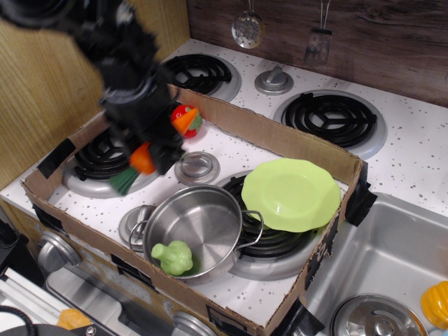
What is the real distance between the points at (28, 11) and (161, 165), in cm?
20.7
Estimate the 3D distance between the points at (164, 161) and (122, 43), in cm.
11.7
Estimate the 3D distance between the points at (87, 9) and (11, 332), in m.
0.206
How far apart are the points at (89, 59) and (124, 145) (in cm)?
11.1
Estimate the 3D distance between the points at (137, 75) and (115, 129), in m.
0.081
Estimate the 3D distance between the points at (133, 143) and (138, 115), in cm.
7.4
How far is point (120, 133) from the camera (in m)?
0.409
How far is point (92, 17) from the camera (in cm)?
26.0
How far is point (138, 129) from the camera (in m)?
0.380
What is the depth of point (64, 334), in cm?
26.4
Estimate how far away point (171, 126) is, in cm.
38.2
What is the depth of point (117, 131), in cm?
40.7
